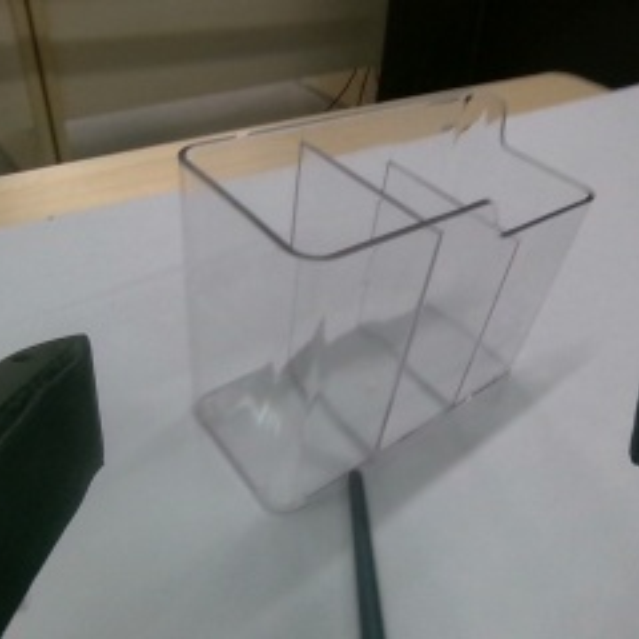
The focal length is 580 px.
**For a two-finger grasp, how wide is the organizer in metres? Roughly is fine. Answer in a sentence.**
I'd say 0.13 m.

